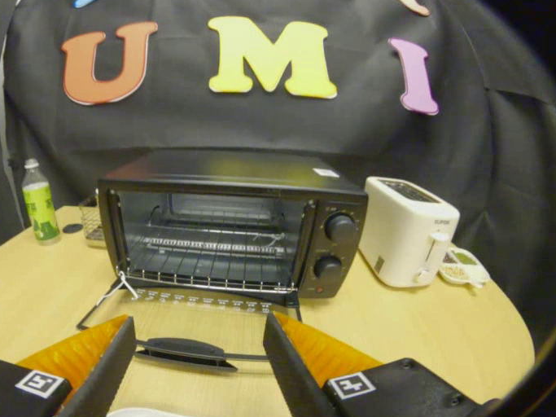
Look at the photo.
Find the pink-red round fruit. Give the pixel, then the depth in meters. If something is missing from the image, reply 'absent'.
absent
Give the pixel coordinates of the green label. If something is missing from the image, reply 'absent'.
x=39, y=201
The black toaster oven at x=232, y=223 or the point at x=380, y=372, farther from camera? If something is missing from the image, reply 'absent'.
the black toaster oven at x=232, y=223
So how far away from us is the white pop-up toaster at x=407, y=231 in this picture? If something is missing from the image, reply 'absent'.
about 0.392 m
